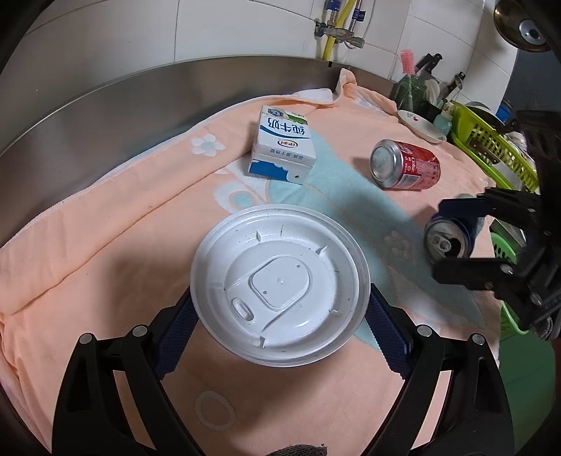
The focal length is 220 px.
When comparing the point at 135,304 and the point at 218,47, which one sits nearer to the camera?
the point at 135,304

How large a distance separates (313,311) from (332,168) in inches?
8.46

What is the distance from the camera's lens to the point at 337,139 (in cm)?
34.5

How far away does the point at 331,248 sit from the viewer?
128mm

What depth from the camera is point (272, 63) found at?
0.307 m

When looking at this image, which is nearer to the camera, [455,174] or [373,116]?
[455,174]

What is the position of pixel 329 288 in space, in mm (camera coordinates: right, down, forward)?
(26, 34, 116)

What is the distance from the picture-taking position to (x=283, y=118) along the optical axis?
0.246m

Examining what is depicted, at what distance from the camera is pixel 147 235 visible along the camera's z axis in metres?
0.161

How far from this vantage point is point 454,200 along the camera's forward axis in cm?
15.6

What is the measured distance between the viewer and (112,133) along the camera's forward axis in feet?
0.525

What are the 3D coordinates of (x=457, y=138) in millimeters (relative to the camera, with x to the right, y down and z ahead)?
(558, -284, 476)

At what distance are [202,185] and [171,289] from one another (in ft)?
0.380

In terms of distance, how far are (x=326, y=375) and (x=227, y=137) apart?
0.884 ft

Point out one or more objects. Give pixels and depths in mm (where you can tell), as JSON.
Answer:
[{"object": "green basket", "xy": [491, 147]}, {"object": "red cola can", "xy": [405, 164], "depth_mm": 225}, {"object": "steel counter", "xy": [105, 116]}, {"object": "blue can", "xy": [447, 242], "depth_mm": 169}, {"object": "white plastic lid", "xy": [279, 286], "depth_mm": 115}, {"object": "peach towel", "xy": [105, 253], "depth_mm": 138}]

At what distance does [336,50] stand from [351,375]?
2.467 feet

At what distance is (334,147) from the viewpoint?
322mm

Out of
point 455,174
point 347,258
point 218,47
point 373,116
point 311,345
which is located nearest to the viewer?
point 311,345
